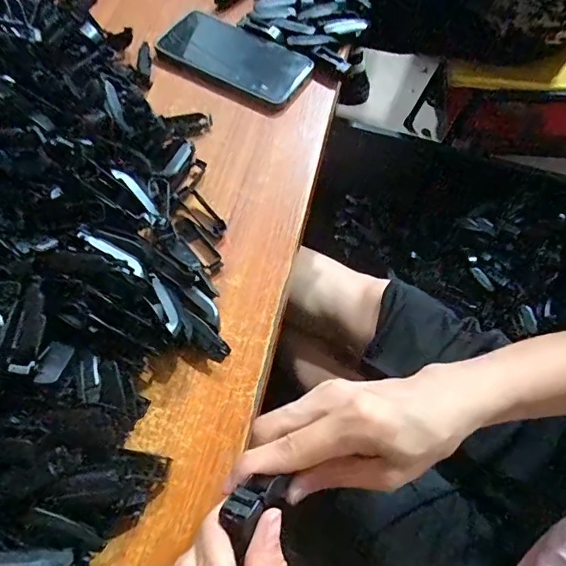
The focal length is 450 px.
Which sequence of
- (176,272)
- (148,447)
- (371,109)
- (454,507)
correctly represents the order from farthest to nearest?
(371,109) → (454,507) → (176,272) → (148,447)

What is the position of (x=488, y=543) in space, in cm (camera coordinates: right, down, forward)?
(19.4, 24.6, 41.6)

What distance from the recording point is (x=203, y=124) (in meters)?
0.453

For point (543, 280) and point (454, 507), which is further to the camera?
point (543, 280)

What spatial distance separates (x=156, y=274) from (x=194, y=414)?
0.108 m

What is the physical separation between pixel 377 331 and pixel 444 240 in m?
0.411

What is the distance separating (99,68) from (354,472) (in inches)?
17.19

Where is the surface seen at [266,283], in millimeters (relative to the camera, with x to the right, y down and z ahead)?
(-13, 0, 379)

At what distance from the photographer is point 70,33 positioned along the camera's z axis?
1.517ft

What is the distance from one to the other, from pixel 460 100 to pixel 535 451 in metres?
0.900

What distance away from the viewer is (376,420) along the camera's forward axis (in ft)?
0.717

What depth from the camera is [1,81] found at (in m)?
0.410

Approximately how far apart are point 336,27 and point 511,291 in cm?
50.7

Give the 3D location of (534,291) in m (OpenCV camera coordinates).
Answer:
(0.424, 0.015, 0.742)

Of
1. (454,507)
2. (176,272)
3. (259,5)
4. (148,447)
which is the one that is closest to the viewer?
(148,447)

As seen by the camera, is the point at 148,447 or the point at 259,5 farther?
the point at 259,5

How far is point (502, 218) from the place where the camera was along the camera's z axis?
31.74 inches

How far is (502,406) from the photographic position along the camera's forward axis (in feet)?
0.884

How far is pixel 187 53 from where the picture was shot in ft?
1.613

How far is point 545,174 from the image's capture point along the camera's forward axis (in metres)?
0.801

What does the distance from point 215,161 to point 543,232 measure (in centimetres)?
63.6

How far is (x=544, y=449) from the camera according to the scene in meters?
0.407
